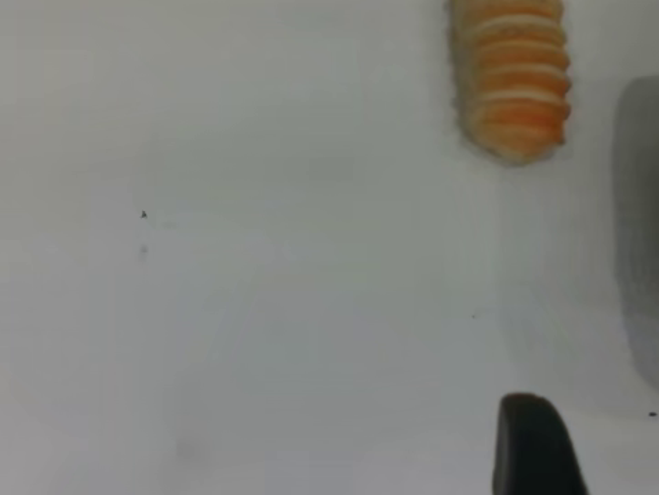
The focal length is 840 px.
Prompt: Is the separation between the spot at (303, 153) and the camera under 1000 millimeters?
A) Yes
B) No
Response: A)

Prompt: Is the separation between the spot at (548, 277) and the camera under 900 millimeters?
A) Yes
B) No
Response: A)

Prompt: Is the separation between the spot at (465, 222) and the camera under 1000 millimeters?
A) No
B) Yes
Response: B)

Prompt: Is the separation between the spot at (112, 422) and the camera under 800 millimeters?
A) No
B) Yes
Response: B)

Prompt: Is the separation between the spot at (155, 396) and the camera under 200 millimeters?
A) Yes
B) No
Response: B)

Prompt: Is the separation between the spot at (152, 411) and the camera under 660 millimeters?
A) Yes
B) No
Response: A)

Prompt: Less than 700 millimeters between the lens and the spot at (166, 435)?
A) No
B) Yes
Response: B)

